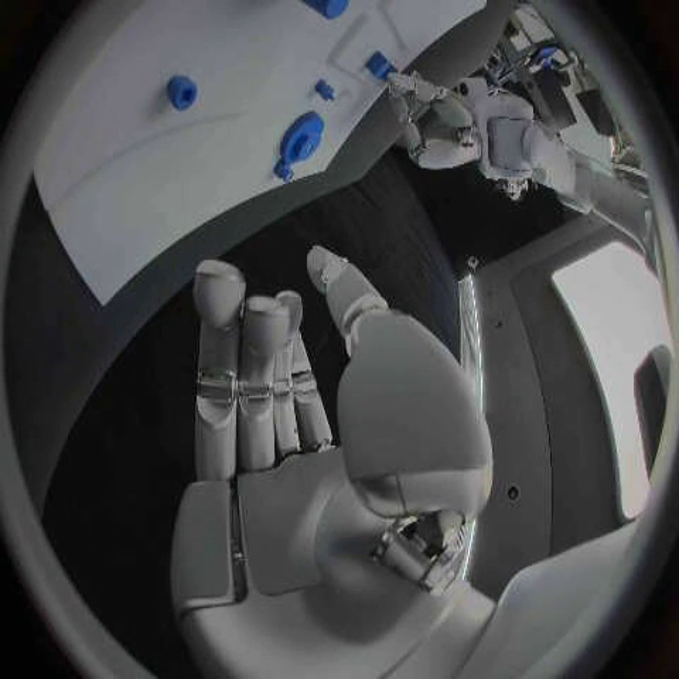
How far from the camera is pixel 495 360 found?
1.979m

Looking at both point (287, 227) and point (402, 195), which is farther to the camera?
point (402, 195)

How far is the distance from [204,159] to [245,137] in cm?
4.2

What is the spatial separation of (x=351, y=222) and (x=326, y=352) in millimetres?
766

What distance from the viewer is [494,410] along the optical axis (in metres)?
1.810

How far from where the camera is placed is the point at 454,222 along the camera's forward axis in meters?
2.359

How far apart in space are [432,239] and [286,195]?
253.4 cm

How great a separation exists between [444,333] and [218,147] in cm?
233.2

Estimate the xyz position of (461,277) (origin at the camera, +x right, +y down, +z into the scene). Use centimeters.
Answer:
(230.3, -88.2, 292.9)

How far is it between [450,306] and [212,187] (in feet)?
8.988

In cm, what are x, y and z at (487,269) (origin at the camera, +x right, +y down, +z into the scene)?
(256.1, -93.1, 250.7)

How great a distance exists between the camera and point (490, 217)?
2.044 m

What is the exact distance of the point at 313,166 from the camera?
0.286 meters

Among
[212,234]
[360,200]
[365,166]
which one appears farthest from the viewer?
[360,200]

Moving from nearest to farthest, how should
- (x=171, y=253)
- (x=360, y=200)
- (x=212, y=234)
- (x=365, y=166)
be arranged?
(x=171, y=253), (x=212, y=234), (x=365, y=166), (x=360, y=200)

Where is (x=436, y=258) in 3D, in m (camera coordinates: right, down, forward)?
(1.340, -0.848, 2.211)

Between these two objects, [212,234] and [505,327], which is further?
[505,327]

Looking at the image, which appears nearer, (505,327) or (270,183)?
(270,183)

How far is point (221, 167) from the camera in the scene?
0.129 m

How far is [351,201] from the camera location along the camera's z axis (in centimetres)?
124.6

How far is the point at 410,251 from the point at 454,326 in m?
1.180

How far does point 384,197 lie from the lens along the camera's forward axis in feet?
5.159

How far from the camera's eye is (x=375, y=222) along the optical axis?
139.1 centimetres
